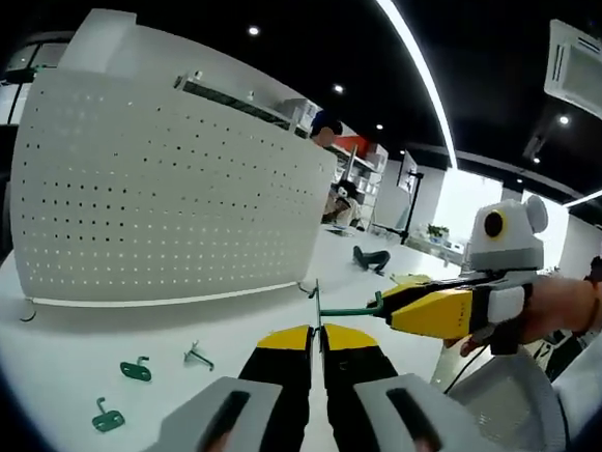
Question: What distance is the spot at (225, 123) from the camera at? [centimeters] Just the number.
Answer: 33.1

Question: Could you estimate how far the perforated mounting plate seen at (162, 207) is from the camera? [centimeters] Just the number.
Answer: 30.2

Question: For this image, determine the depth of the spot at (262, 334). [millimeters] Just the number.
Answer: 359

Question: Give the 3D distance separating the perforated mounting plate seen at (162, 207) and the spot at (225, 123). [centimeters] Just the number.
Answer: 17.5

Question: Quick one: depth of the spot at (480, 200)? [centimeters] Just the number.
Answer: 404.4

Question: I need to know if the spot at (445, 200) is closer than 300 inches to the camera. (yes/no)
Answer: Yes

